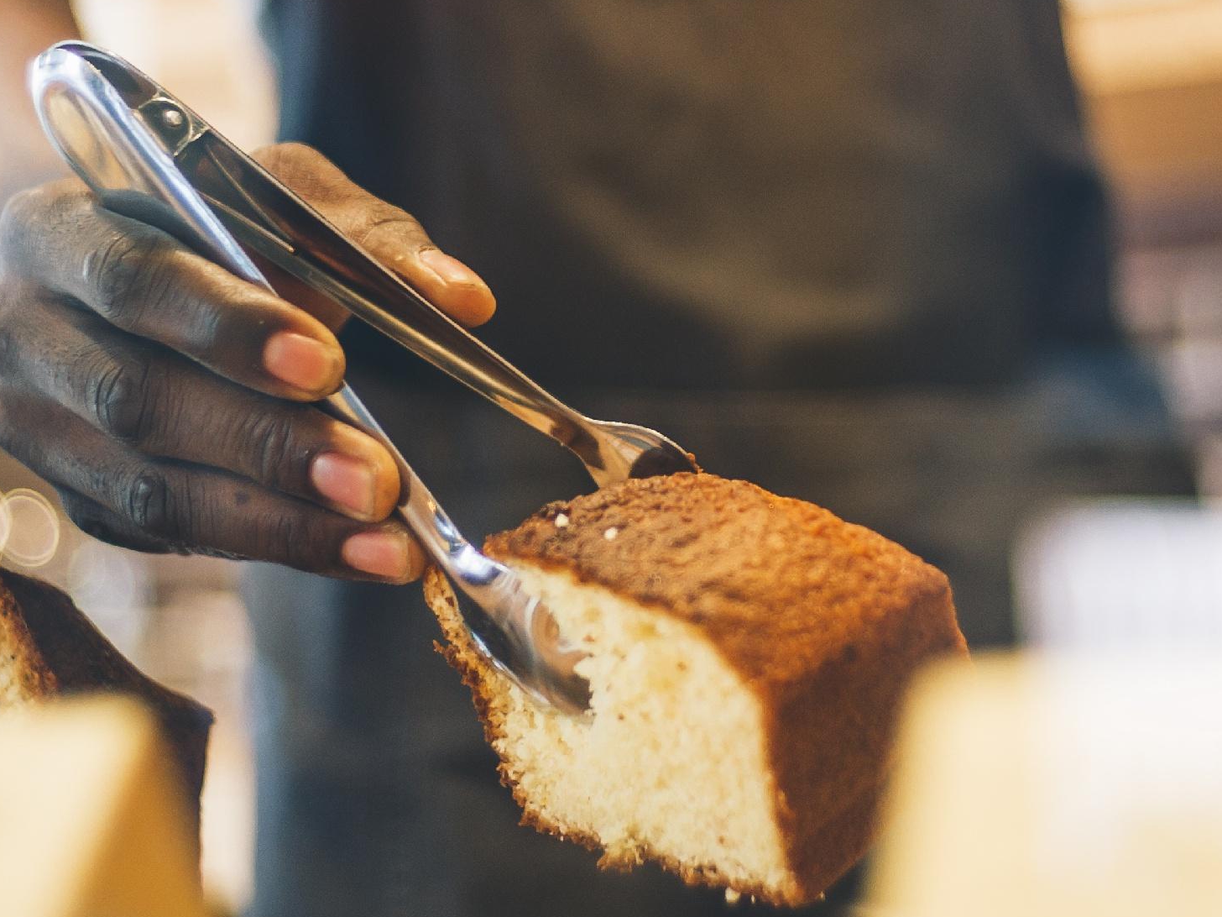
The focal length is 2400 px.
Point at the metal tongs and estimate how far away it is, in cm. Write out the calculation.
Position in the image: (320, 254)
Opposite edges: (65, 40), (588, 704)
Apparent span = √((588 − 65)² + (704 − 40)²) = 845 px
Real span ≈ 19.1 cm
Depth = focal length × real span / apparent span = 2400 × 19.1 / 845 = 54.2 cm
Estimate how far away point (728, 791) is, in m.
0.53
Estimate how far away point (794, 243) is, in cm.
75.8
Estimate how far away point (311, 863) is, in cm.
66.0
